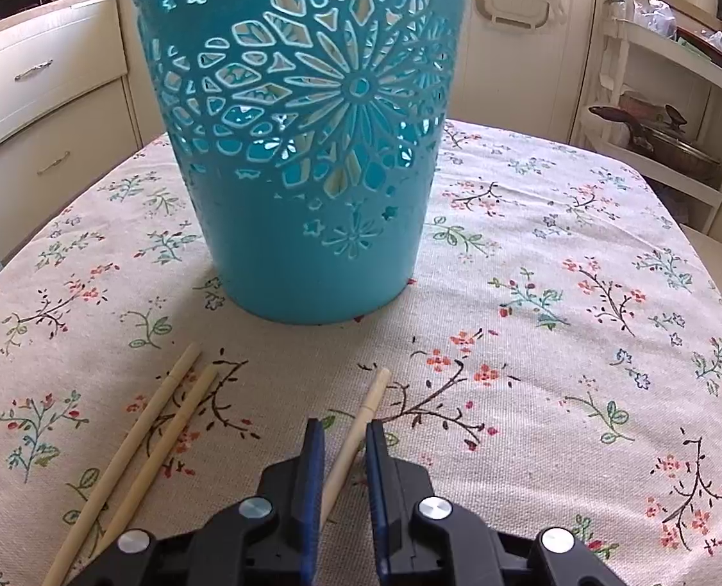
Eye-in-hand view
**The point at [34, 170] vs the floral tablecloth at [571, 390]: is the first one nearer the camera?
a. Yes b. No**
b

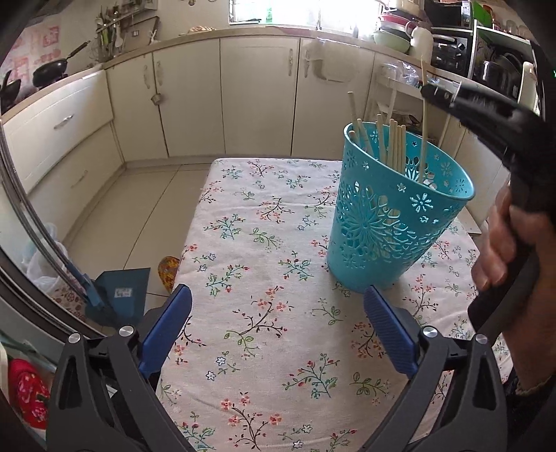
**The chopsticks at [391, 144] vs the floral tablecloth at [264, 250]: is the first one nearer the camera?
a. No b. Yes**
b

